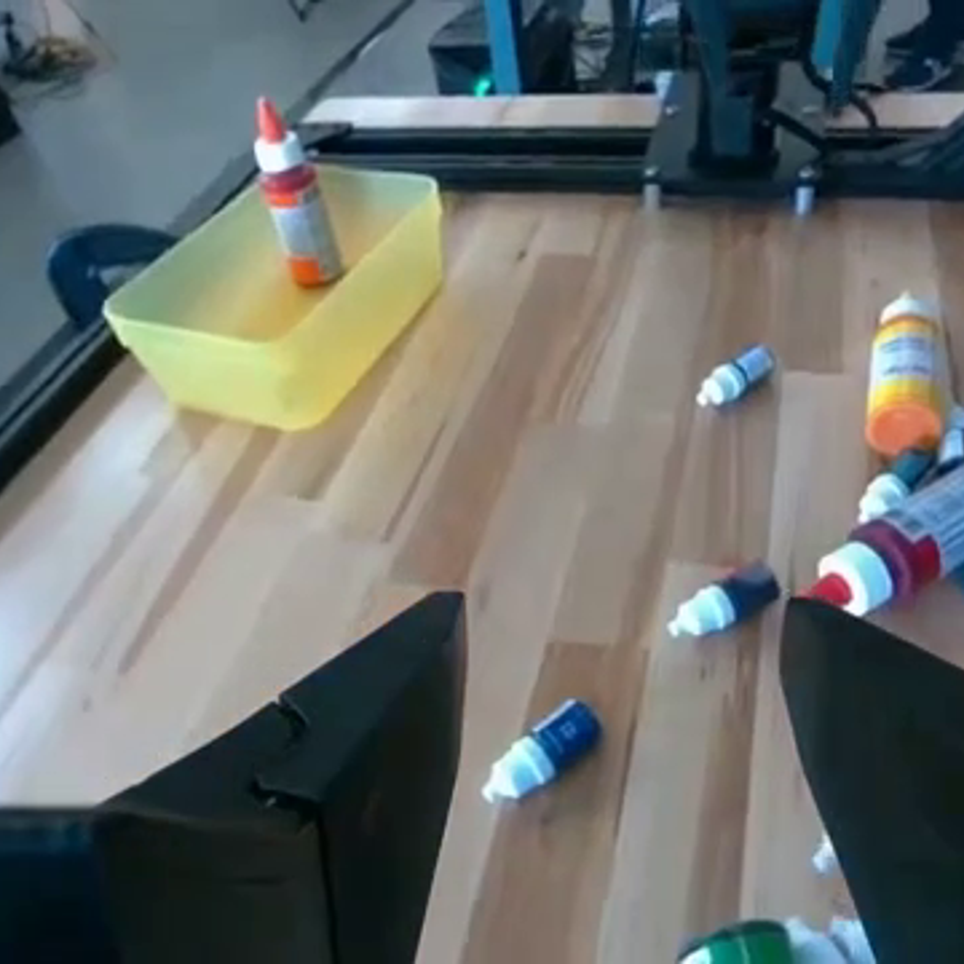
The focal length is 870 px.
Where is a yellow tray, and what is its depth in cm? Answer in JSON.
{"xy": [253, 346], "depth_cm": 43.9}
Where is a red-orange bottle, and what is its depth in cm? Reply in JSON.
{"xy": [282, 170], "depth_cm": 54.2}
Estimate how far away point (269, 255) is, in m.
0.57
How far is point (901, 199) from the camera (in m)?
0.61
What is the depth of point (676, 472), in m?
0.44
